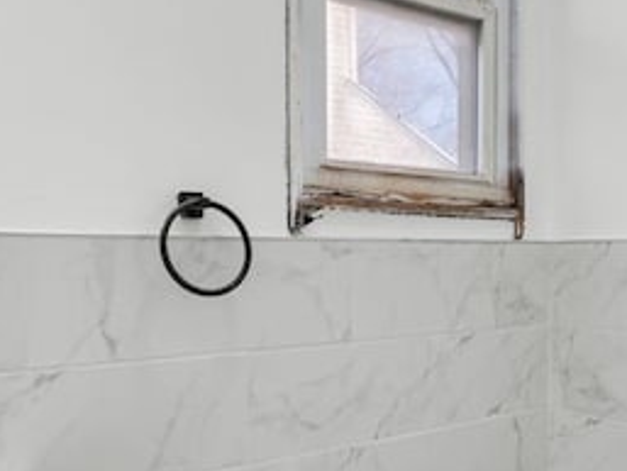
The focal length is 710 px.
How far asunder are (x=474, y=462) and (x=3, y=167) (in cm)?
116

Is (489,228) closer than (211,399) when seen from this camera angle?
No

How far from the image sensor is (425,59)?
1.67 m

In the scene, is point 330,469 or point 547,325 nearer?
point 330,469

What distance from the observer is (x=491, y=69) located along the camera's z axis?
5.65 feet

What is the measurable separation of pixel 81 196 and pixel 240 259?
295 mm

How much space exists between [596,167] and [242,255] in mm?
919

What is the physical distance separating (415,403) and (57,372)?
0.75 meters

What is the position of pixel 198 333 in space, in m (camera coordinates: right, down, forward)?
(-0.20, 0.17, 1.22)

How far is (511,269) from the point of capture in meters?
1.67

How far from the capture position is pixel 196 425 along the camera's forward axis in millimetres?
1215

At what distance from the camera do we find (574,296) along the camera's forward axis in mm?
1709

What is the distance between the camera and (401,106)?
1.61 m

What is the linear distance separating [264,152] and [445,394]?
2.20ft

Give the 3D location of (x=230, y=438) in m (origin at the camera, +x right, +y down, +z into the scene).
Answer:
(-0.15, 0.36, 1.25)

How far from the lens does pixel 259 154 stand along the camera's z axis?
4.29 feet

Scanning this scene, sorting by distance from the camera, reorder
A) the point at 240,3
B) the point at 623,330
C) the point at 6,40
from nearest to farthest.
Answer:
the point at 6,40 → the point at 240,3 → the point at 623,330

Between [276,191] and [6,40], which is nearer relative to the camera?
[6,40]

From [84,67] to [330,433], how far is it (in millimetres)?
802

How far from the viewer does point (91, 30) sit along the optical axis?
115 centimetres

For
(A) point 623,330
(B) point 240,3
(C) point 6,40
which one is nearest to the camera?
(C) point 6,40

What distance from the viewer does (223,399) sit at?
1246 mm

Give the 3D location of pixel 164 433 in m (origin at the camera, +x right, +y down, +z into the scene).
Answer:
(-0.25, 0.33, 1.18)
